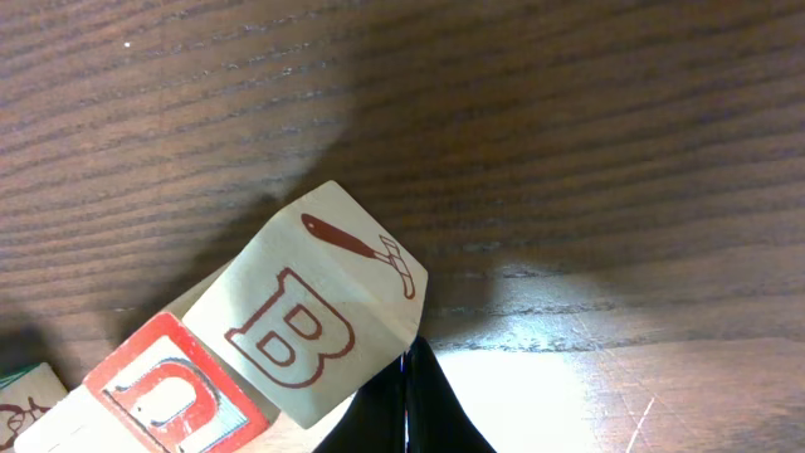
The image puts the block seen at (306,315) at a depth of 6.6 cm.
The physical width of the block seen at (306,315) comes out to 3.9 cm.
